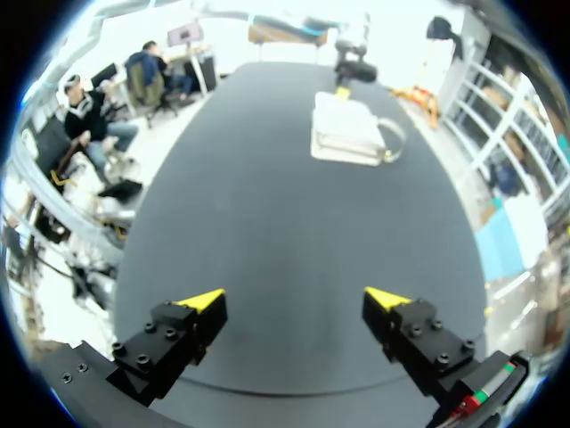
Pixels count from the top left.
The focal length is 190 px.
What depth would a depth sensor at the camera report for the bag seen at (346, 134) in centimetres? approximately 30.5cm
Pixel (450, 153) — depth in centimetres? approximately 182.1cm
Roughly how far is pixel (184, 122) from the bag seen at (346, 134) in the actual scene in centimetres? approximately 214.5cm
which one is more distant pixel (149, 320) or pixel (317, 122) pixel (317, 122)
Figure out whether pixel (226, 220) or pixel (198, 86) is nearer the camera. pixel (226, 220)
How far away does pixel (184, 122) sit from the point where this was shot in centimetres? approximately 167.7cm
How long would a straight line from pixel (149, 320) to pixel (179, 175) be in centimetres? approximately 25.4cm
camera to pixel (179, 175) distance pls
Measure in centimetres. approximately 30.0cm
